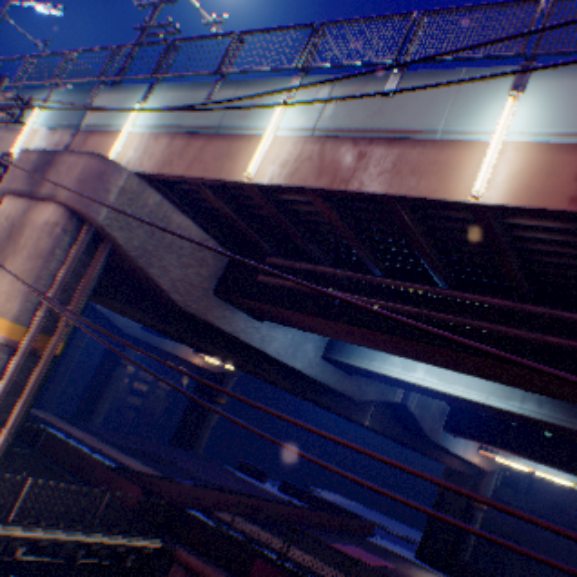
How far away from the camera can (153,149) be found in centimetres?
1478

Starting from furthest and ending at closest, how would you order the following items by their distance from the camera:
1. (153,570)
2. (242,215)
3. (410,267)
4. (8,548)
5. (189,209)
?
(153,570) > (8,548) > (189,209) > (242,215) > (410,267)

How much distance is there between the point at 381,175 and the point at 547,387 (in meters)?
5.53

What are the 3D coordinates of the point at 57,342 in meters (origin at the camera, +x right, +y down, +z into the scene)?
(-5.04, 1.27, 14.26)

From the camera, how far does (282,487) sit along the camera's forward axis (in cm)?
4523

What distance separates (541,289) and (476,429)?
1851 cm

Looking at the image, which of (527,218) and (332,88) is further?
(332,88)

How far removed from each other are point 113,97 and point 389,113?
30.5 feet

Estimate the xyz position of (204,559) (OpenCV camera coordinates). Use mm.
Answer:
(-2604, 8823, 19077)

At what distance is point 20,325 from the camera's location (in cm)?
1391

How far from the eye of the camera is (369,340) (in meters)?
14.2

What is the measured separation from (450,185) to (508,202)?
42.6 inches

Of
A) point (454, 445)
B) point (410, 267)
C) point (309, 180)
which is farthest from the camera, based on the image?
point (454, 445)

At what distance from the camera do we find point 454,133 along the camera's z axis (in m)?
9.43

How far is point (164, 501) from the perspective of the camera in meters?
20.4

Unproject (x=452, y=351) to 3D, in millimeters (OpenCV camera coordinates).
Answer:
(3449, 1306, 11622)

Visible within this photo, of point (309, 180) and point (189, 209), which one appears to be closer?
point (309, 180)

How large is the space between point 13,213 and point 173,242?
12.2ft

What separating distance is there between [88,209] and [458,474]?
100 feet

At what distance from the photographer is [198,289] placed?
16.4 m

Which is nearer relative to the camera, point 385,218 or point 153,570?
point 385,218

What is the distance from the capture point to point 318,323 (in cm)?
1499

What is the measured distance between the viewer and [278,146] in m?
12.1
